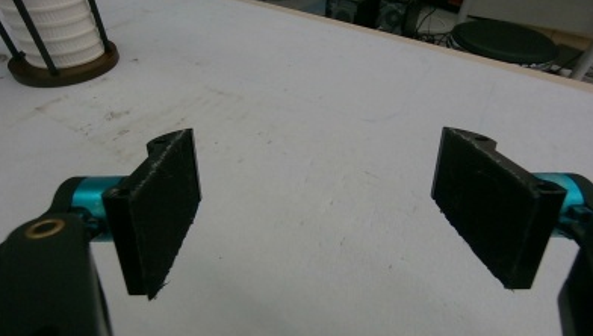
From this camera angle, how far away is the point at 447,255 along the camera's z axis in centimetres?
20.5

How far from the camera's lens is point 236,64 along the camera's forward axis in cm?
38.4

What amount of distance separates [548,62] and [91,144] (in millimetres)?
1169

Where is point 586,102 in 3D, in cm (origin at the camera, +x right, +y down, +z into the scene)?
(30.3, -6.9, 34.7)

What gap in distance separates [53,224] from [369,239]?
178mm

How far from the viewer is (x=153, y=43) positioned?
0.423 metres

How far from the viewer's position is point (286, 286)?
185mm

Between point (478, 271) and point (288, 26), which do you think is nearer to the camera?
point (478, 271)

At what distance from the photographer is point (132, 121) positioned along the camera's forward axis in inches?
11.54

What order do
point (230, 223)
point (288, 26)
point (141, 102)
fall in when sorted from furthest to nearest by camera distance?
point (288, 26) → point (141, 102) → point (230, 223)

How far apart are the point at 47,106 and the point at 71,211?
30.1 cm

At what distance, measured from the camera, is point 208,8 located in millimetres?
530

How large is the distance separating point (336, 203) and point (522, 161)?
168 millimetres

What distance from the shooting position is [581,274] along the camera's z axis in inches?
2.67

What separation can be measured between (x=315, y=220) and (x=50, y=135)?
23.8 centimetres

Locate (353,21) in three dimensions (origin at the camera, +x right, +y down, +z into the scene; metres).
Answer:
(0.279, -0.720, 1.617)

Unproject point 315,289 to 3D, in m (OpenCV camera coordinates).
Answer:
(0.011, 0.068, 0.185)

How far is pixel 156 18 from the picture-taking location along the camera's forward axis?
488 mm

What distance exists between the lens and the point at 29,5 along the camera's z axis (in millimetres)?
296

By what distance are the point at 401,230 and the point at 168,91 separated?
0.260 metres

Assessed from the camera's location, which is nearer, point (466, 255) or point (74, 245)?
point (74, 245)

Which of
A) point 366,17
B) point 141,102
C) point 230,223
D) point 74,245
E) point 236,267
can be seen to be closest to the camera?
point 74,245
